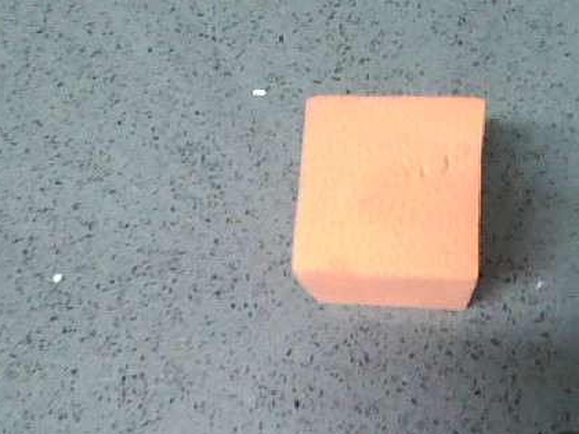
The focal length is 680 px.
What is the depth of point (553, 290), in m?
0.269
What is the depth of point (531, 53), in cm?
28.6
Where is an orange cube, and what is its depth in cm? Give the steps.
Location: (393, 165)
Endpoints: (299, 197), (480, 203)
Span in pixels = √((480 − 299)² + (203 − 197)²) = 181 px
True span ≈ 5.8 cm
Distance = focal length × true span ÷ span in pixels = 680 × 5.8 ÷ 181 = 21.8 cm
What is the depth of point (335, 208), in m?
0.221
